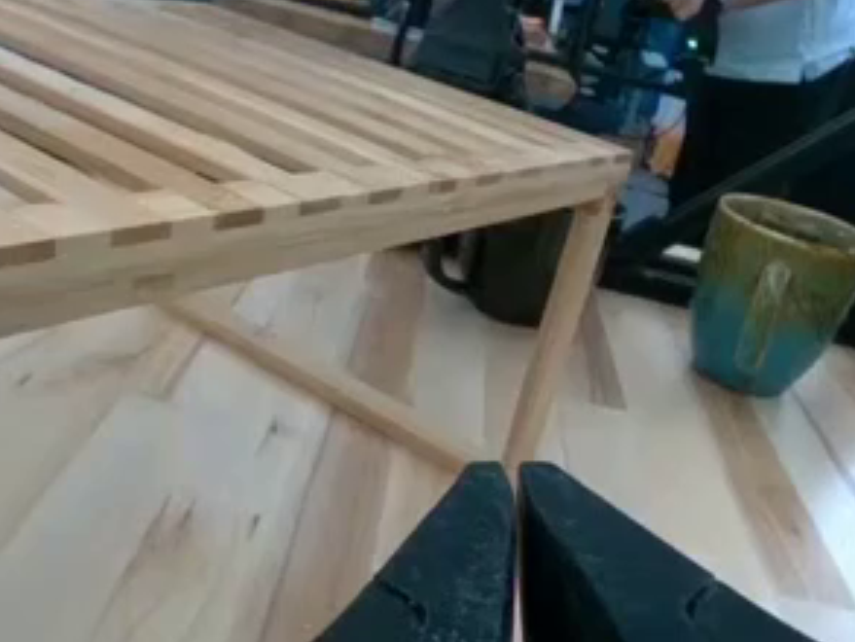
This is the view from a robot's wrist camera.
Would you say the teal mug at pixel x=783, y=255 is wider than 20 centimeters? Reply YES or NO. NO
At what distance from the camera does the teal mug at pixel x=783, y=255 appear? 60.6 centimeters
